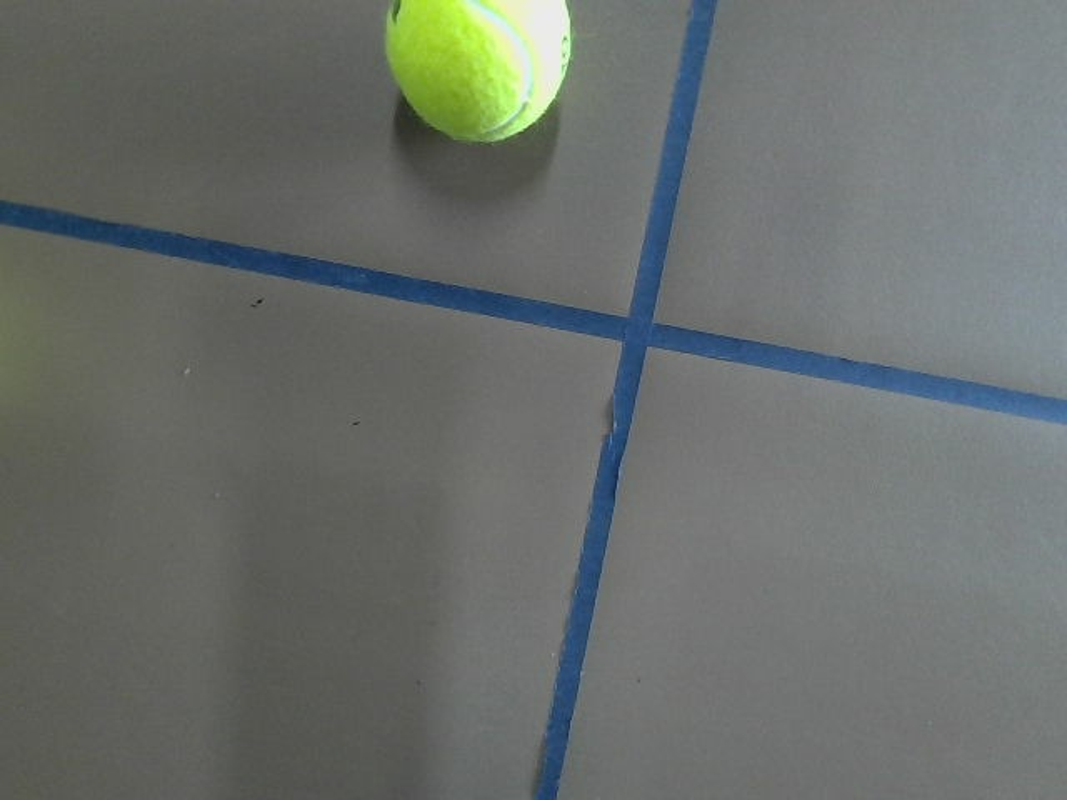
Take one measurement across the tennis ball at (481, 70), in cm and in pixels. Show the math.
Actual span ≈ 6.1 cm
Opposite edges: (392, 70), (564, 70)
Span in the image = 564 − 392 = 172 px
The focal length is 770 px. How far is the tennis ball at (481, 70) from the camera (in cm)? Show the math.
Distance from the camera = focal length × actual span ÷ span in the image = 770 × 6.1 ÷ 172 = 27.3 cm
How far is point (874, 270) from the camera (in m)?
0.323
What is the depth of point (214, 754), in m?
0.340
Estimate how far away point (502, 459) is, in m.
0.330
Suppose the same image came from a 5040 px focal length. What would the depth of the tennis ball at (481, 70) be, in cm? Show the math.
Distance from the camera = focal length × actual span ÷ span in the image = 5040 × 6.1 ÷ 172 = 178.7 cm
